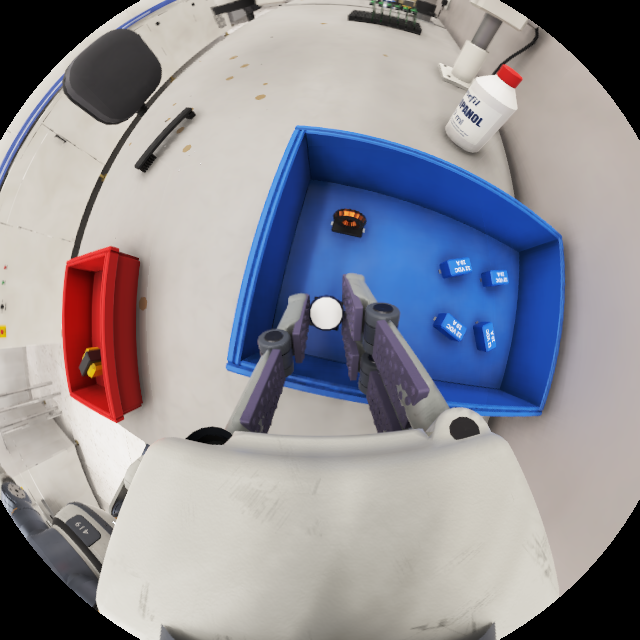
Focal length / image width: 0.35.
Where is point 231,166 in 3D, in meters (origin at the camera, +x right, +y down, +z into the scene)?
(-0.107, -0.186, 0.208)

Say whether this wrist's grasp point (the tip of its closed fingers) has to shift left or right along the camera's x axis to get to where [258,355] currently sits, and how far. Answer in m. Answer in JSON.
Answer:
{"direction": "left", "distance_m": 0.050}

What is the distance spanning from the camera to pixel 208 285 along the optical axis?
21.0 cm

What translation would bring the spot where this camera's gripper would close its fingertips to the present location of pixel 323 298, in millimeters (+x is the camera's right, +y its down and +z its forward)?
(-2, -12, 4)

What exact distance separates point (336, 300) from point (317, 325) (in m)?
0.019

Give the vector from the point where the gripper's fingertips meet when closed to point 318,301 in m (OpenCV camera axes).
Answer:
(-0.005, -0.011, 0.004)

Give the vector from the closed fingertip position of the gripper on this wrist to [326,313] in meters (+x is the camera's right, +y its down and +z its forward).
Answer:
(0.000, -0.003, 0.004)

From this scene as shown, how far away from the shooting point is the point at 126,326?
0.195 meters

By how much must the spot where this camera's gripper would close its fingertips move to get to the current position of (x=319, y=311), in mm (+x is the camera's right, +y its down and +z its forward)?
(-4, -4, 4)

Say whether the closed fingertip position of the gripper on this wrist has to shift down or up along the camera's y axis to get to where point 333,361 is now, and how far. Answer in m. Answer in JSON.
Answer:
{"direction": "down", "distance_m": 0.040}

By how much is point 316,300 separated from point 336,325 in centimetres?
2.0

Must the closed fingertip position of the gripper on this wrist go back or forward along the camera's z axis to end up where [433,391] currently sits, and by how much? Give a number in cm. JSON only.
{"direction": "back", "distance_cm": 7.8}

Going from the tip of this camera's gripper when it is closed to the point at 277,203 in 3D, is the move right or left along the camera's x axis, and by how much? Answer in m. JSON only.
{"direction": "left", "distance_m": 0.032}

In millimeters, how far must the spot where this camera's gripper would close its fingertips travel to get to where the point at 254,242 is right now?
68

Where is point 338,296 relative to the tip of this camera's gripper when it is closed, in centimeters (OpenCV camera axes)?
(1.3, -2.1, 7.3)

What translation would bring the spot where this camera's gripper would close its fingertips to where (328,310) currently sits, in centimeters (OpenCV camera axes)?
(0.1, -0.5, 0.4)

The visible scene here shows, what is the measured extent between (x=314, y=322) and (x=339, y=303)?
0.76 inches

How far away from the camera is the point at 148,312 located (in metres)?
0.213

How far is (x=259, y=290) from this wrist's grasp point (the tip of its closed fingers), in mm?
51

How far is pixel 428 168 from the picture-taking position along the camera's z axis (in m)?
0.139
